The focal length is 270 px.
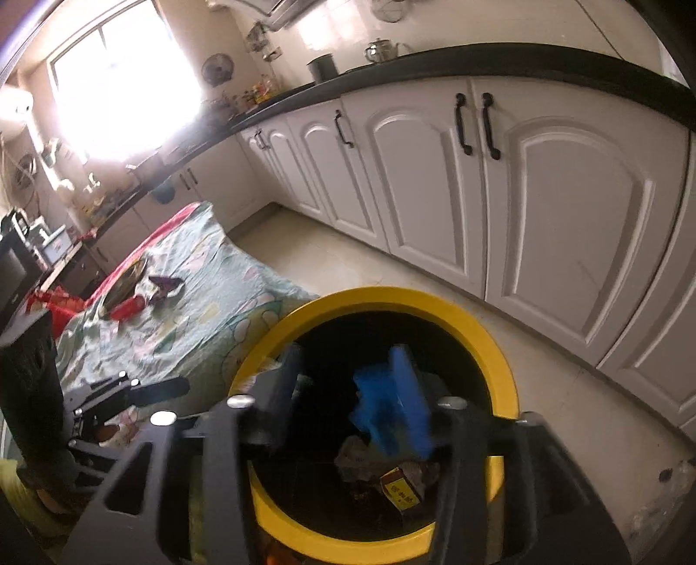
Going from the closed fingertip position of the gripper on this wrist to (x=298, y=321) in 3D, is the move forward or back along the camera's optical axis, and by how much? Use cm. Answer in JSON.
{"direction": "forward", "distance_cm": 15.9}

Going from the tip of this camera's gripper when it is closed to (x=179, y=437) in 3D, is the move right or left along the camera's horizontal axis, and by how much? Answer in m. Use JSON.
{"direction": "left", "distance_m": 0.054}

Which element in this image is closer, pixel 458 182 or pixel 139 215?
pixel 458 182

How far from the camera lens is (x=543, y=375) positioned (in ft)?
1.754

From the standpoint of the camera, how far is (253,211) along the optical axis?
1.776 m

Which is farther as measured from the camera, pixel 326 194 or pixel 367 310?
pixel 326 194

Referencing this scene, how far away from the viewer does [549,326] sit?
51.8cm

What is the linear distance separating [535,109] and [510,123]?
0.060 meters

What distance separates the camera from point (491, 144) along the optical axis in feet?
1.214

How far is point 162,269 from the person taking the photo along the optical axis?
462 millimetres

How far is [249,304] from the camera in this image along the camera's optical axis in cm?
28.8

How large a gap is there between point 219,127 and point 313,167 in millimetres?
1394

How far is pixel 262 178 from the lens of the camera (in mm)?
1632

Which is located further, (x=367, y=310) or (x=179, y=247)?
(x=179, y=247)

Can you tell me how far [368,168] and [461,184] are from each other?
320 millimetres

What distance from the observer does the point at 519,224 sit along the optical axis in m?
0.446

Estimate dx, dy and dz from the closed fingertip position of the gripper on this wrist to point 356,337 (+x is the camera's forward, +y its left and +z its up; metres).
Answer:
(0.185, -0.011, -0.026)

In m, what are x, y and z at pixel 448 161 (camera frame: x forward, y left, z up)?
(0.495, -0.219, 0.264)

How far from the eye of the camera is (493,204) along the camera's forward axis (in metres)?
0.473

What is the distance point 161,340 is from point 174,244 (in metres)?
0.330

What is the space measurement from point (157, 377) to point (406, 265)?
0.933m

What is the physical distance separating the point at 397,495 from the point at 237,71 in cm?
262.3

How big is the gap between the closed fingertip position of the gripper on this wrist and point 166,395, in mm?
158

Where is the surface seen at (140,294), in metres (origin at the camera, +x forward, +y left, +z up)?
(0.427, 0.421, -0.018)

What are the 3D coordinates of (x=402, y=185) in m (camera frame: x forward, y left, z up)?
(0.676, -0.153, 0.270)

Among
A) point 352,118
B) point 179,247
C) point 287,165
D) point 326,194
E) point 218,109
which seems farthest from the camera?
point 218,109

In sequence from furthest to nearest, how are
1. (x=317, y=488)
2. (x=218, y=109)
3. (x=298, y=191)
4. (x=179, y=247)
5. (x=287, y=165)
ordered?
(x=218, y=109)
(x=298, y=191)
(x=287, y=165)
(x=179, y=247)
(x=317, y=488)
